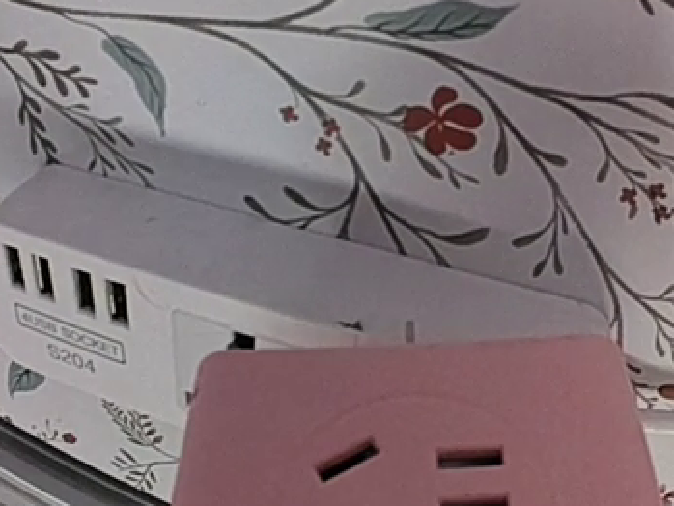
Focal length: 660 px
**Estimate the camera's range to the spot at pixel (x=671, y=84). Give it in inches. Number only.**
4.5

**Tell me the distance from the viewpoint to the spot at pixel (x=618, y=103). Give it in inches. Number only.**
4.8

**Can you see whether the spot at pixel (x=184, y=192) or the spot at pixel (x=574, y=120) is farther from the camera?**
spot at pixel (x=184, y=192)

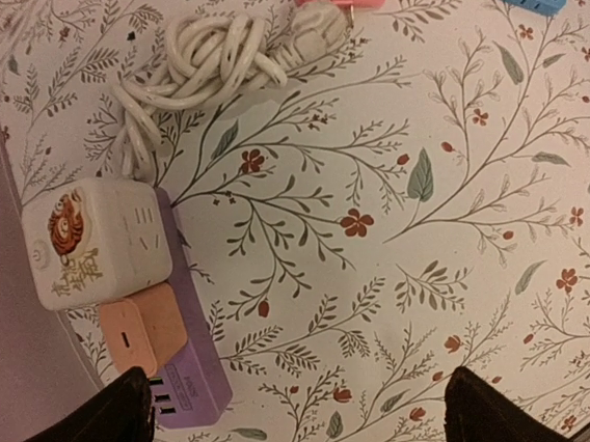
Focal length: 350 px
**Estimate the camera's range to the spot at pixel (x=528, y=138). Give it in inches. Number only.**
7.9

**Tell me the distance from the viewpoint to the spot at pixel (x=554, y=292). Give it in inches. Number only.**
7.9

**Can you see whether the spot at pixel (x=255, y=47) or the spot at pixel (x=509, y=156) is farther from the camera?**
spot at pixel (x=509, y=156)

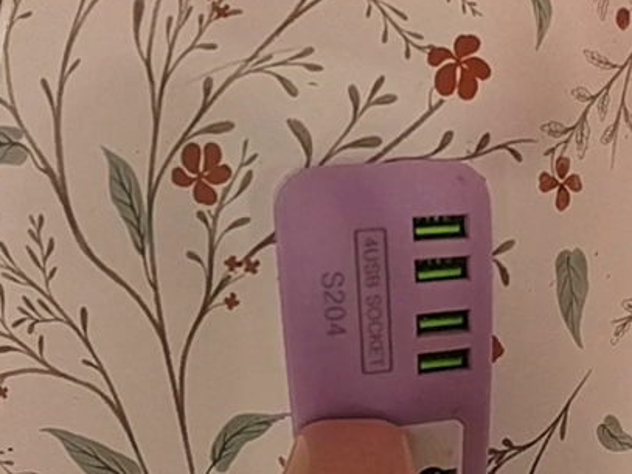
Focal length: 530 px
**Estimate the camera's range to the spot at pixel (x=508, y=80). Give it in inches. Number only.**
5.7

**Tell me the distance from the viewpoint to the spot at pixel (x=623, y=142). Give it in inches. Number only.**
5.8

**Can you see whether the spot at pixel (x=25, y=45) or the spot at pixel (x=586, y=370) is farther from the camera?**
spot at pixel (x=586, y=370)

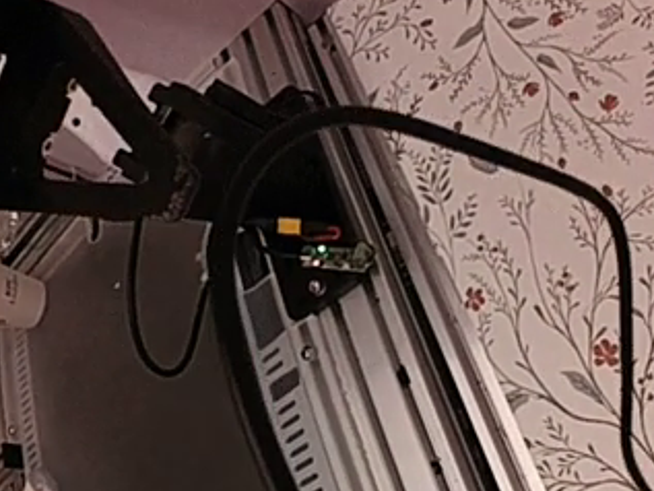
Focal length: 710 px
**Estimate the camera's range to the spot at pixel (x=584, y=471). Give it in inches. Number only.**
13.8

**Tell me the distance from the viewpoint to the spot at pixel (x=619, y=438). Give it in inches. Number only.**
13.5

**Can you see whether the spot at pixel (x=281, y=3) or the spot at pixel (x=440, y=380) is farther from the camera?**
spot at pixel (x=281, y=3)

